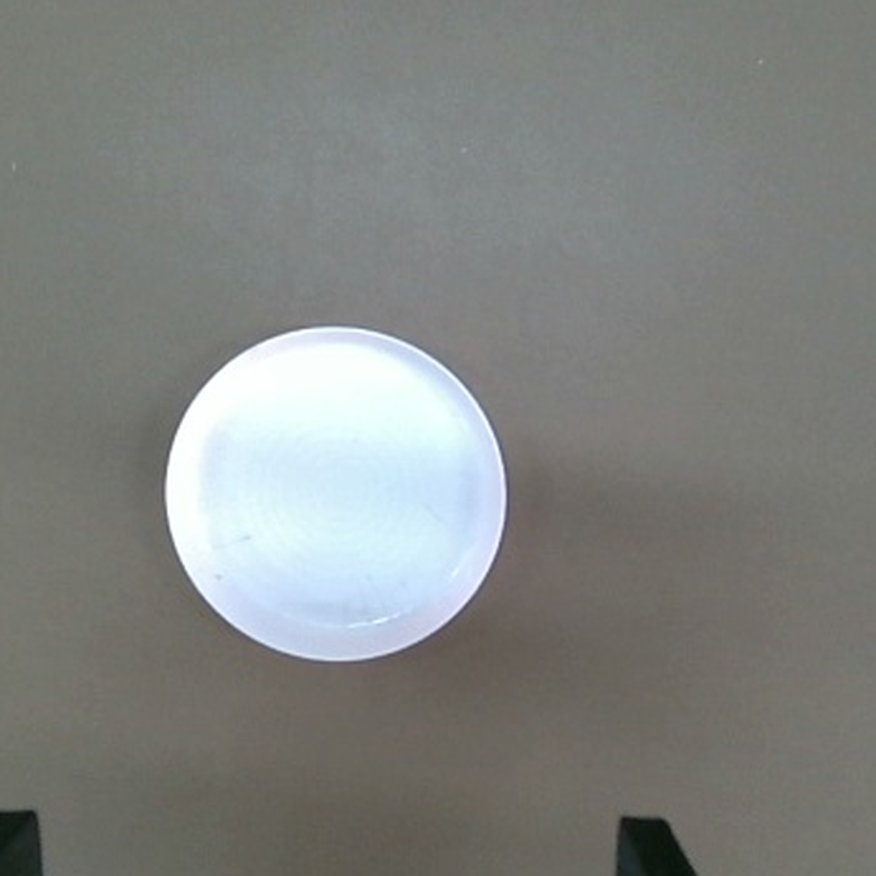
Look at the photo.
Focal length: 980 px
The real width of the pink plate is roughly seven inches.
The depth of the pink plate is twenty-two inches.
